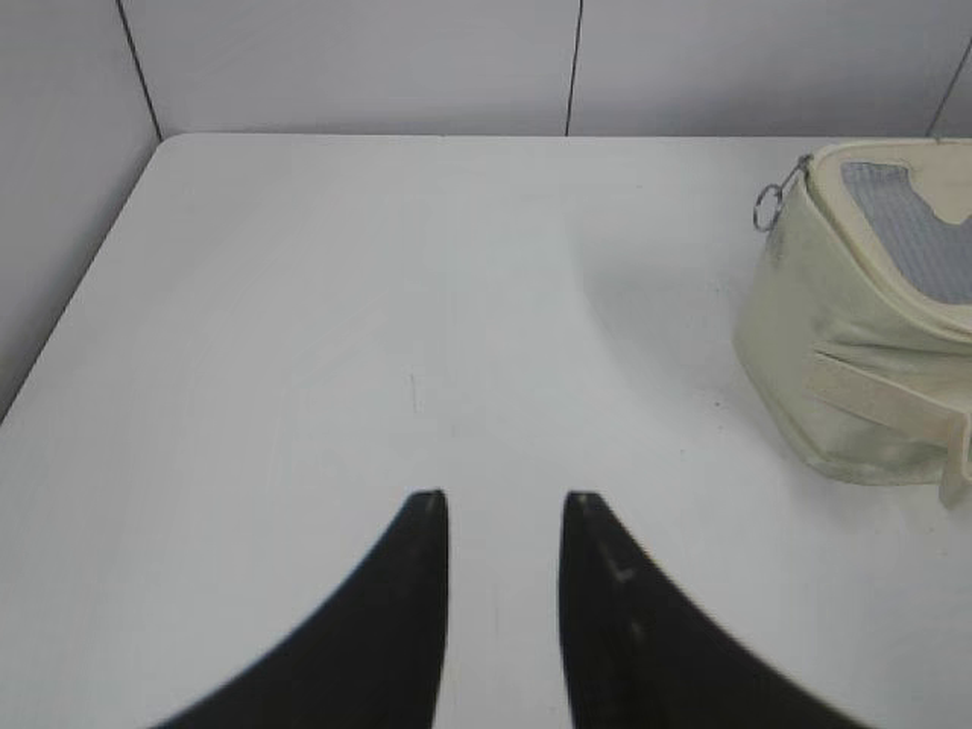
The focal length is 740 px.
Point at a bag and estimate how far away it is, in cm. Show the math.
Position in the image: (851, 380)
Endpoints: (852, 140), (852, 482)
Size in the image = 482 − 140 = 342 px
True size ≈ 19.5 cm
Depth = focal length × true size / size in the image = 740 × 19.5 / 342 = 42.2 cm
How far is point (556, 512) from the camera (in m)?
0.415
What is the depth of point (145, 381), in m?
0.482
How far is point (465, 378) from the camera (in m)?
0.488
